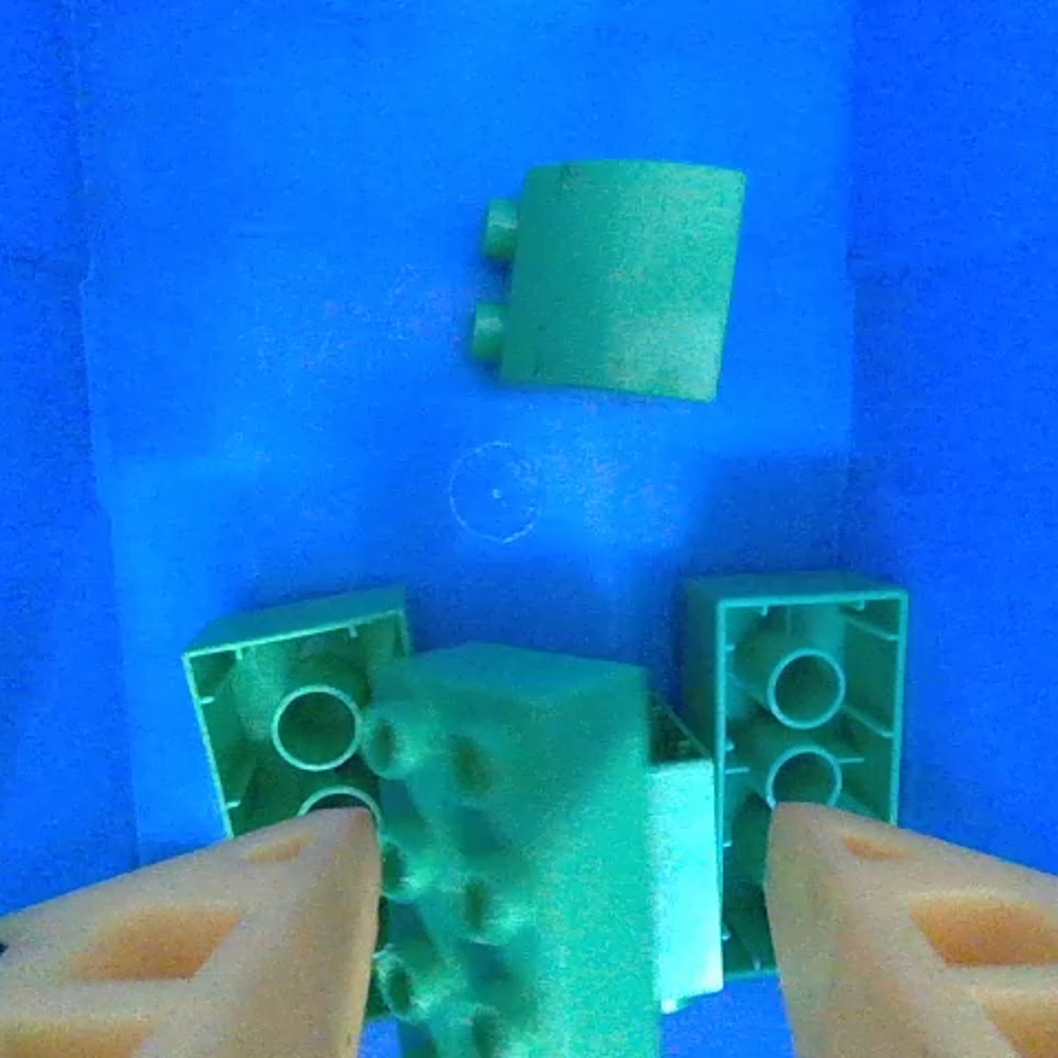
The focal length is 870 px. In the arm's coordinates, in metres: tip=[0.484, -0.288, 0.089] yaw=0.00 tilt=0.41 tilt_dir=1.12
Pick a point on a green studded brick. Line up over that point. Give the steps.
Green studded brick: at (514, 805)
Going straight down, the gripper lands at: (569, 854)
Gap right in the image ≈ -0.006 m
Gap up in the image ≈ 0.006 m
Image right, in the arm's axes = (cos(yaw), sin(yaw)) = (cos(0.00), sin(0.00)) = (1.000, 0.000)
Image up, in the arm's axes = (-sin(yaw), cos(yaw)) = (0.000, 1.000)
Move = gap right × image right + gap up × image up = -0.006 × (1.000, 0.000) + 0.006 × (0.000, 1.000) = (-0.006, 0.006) m
Target = tip + move = (0.484, -0.288) + (-0.006, 0.006) = (0.478, -0.282) m
Distance to move = √((-0.006)² + 0.006²) = 0.008 m
Lined up before moving (within 0.02 m)? 0.008 < 0.02, so yes
